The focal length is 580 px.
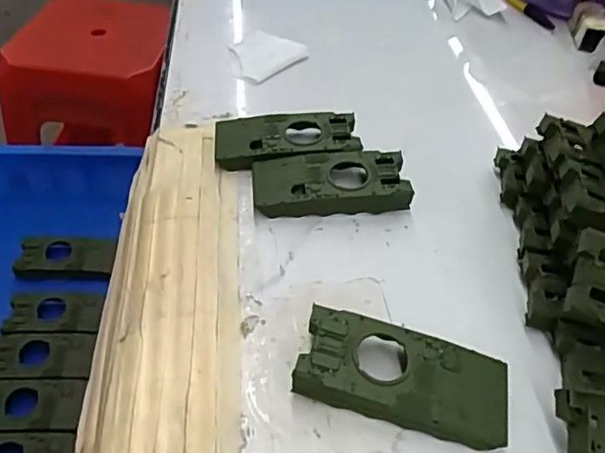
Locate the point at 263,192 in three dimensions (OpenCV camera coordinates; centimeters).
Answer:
(-2.6, -2.3, 38.8)

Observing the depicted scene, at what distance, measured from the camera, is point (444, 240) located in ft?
1.247

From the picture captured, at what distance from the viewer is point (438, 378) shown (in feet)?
0.968

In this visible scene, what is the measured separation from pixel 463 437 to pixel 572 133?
211 mm

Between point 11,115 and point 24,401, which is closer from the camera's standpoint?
point 24,401

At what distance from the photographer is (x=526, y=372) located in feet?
1.036

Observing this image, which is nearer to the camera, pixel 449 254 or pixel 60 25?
pixel 449 254

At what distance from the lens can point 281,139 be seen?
0.413m

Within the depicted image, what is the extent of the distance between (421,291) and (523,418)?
0.087m

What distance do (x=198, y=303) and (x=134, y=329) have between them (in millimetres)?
36

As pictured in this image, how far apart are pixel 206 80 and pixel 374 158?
18.0 cm

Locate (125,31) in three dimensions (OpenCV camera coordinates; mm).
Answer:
(-307, -340, 977)

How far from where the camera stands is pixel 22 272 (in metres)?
0.601

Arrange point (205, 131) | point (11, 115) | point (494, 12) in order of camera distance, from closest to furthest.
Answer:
1. point (205, 131)
2. point (494, 12)
3. point (11, 115)

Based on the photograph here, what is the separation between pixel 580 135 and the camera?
372mm

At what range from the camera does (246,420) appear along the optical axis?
0.952 ft

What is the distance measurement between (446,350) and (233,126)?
226 millimetres

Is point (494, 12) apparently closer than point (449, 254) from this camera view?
No

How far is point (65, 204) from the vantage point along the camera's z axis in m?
0.693

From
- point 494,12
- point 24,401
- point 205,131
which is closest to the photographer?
point 205,131

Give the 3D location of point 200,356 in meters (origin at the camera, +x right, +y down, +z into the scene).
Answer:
(-0.053, 0.067, 0.305)

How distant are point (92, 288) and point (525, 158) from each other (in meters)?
0.441

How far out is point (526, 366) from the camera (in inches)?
12.55
